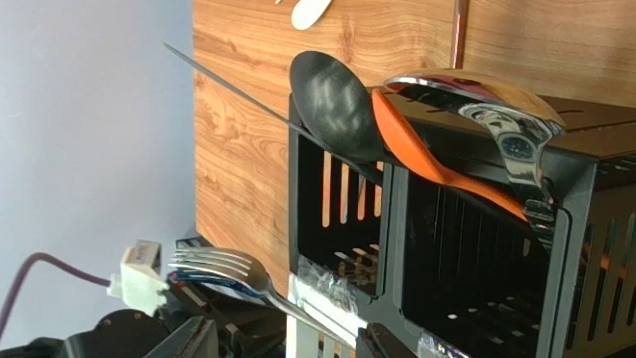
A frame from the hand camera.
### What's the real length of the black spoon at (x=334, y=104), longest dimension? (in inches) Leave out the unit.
2.2

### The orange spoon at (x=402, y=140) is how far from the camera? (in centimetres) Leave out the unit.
22.7

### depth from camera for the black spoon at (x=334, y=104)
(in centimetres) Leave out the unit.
25.6

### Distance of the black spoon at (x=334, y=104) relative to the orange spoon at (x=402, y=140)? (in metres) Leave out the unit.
0.042

